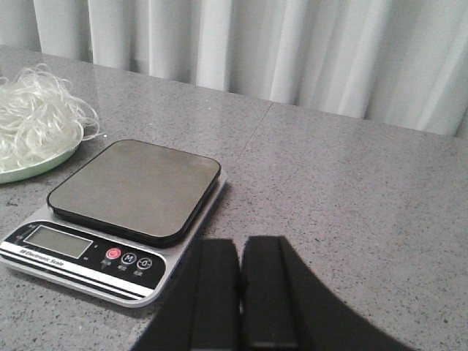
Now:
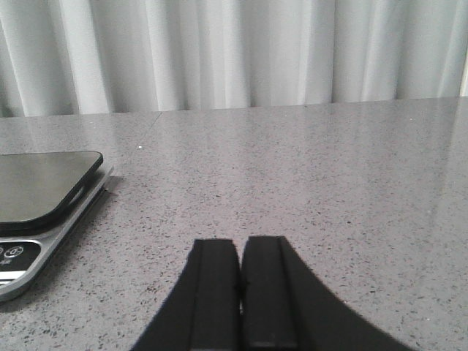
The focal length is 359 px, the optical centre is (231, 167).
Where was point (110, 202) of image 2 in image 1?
[218, 215]
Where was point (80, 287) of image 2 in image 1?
hidden
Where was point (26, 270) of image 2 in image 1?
[154, 289]
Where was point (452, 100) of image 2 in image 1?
out of view
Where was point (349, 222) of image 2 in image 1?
[443, 321]
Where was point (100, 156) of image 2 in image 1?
[219, 168]
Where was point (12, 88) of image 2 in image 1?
[143, 45]
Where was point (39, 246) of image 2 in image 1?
[164, 263]
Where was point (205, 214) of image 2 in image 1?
hidden
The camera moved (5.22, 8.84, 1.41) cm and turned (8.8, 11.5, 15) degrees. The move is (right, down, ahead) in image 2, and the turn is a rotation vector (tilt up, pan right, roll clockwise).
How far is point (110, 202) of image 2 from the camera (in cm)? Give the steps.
Match in image 1: (218, 215)
Lens distortion: small
Without the rotation = (218, 215) rotated by (-8.8, -11.5, -15) degrees = (165, 286)
Shift in y = 286 - 202 = 84 px
Pixels from centre = 286 - 167 = 119 px
Depth = (focal length × move down - pixels from centre × move ahead) / shift = (359 × 8.84 - 119 × 1.41) / 84 = (3173.56 - 167.79) / 84 = 3005.77 / 84 = 35.8 cm
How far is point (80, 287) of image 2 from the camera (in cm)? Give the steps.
Match in image 1: hidden, so can't triangulate
Estimated depth ≈ 24.9 cm
